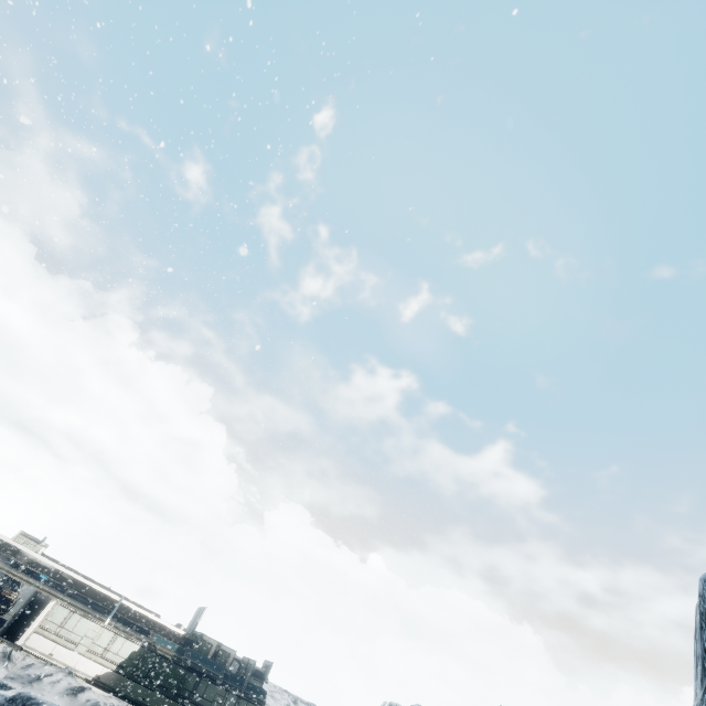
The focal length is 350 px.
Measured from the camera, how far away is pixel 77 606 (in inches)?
1036

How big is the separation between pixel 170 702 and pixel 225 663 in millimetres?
4907

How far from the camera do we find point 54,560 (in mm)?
31219

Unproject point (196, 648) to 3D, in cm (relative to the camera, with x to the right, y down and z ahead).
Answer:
(-1309, 2474, 2959)

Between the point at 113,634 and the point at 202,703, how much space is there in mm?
8527

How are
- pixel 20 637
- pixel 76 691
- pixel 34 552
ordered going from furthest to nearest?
1. pixel 34 552
2. pixel 20 637
3. pixel 76 691

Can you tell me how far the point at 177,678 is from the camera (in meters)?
26.7

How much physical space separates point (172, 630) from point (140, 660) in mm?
3916

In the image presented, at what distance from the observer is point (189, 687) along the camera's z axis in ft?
87.9

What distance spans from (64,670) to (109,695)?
13.6ft

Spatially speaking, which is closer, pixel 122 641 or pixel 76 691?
pixel 76 691

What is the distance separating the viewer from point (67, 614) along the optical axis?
2550 cm

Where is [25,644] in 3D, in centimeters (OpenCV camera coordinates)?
(-2211, 1972, 2386)

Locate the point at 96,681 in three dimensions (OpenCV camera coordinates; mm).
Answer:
(-17892, 22894, 24625)

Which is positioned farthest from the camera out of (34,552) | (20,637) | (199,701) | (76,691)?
(34,552)

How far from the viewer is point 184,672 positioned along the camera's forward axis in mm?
27078

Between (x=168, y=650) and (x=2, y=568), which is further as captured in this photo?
(x=168, y=650)

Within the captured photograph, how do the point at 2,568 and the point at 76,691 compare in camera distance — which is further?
the point at 2,568

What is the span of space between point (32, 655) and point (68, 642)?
191 centimetres

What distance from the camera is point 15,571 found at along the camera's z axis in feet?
84.3

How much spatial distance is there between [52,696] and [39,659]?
5.23m

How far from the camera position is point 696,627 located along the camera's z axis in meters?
17.4

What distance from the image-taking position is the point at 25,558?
90.3ft
